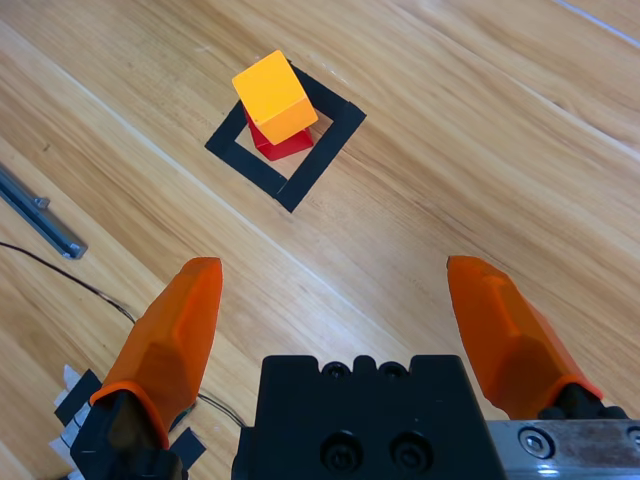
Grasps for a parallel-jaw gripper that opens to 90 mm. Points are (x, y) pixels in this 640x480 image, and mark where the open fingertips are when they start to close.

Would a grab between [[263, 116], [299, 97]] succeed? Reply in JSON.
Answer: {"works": false, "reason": "too_narrow"}

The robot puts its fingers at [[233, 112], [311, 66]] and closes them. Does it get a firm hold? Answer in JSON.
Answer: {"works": true}

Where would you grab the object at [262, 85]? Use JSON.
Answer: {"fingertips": [[245, 128], [318, 84]]}

